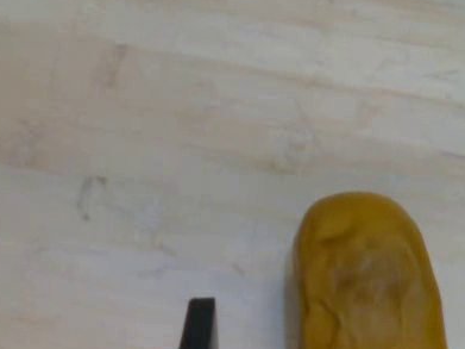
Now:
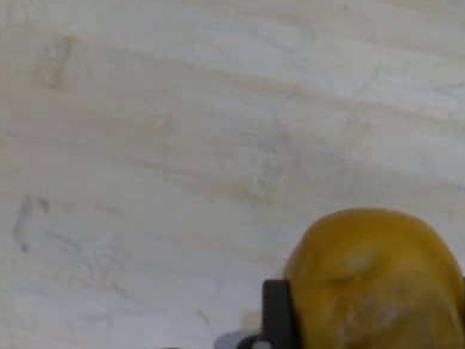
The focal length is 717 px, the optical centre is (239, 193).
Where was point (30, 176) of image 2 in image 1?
[90, 158]
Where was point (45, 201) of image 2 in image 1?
[103, 179]
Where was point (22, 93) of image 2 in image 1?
[83, 91]
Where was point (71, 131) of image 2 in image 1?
[125, 120]
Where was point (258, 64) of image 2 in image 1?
[282, 61]
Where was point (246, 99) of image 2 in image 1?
[272, 89]
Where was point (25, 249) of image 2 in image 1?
[86, 218]
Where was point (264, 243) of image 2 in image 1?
[289, 207]
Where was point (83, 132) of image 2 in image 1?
[135, 121]
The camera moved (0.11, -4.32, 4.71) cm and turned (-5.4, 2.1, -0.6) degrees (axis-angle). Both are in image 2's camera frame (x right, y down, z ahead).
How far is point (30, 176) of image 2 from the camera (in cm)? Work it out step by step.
Match in image 1: (90, 158)
Lens distortion: small
Without the rotation = (90, 158) rotated by (5.4, -2.1, 0.6) degrees = (62, 87)
Disparity in y = 87 - 176 = -89 px
Pixels from centre = 87 - 193 = -106 px
Depth = (focal length * move down - pixels from centre * move ahead) / disparity = (717 * (-4.32) - (-106) * 4.71) / (-89) = (-3097.44 - (-499.26)) / (-89) = -2598.18 / (-89) = 29.2 cm
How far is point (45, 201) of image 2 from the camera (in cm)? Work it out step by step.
Match in image 1: (103, 179)
Lens distortion: small
Without the rotation = (103, 179) rotated by (5.4, -2.1, 0.6) degrees = (75, 109)
Disparity in y = 109 - 201 = -92 px
Pixels from centre = 109 - 193 = -84 px
Depth = (focal length * move down - pixels from centre * move ahead) / disparity = (717 * (-4.32) - (-84) * 4.71) / (-92) = (-3097.44 - (-395.64)) / (-92) = -2701.8 / (-92) = 29.4 cm
